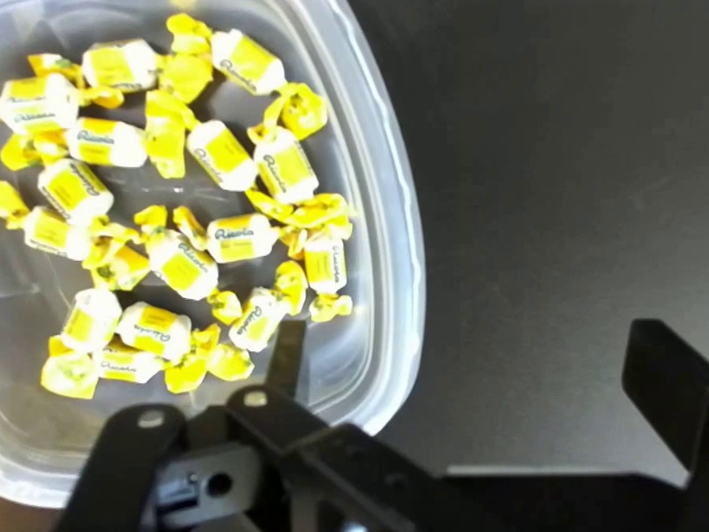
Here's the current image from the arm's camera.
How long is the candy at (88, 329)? About 3.1 cm.
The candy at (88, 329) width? About 2.1 cm.
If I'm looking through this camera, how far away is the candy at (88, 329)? About 25.3 cm.
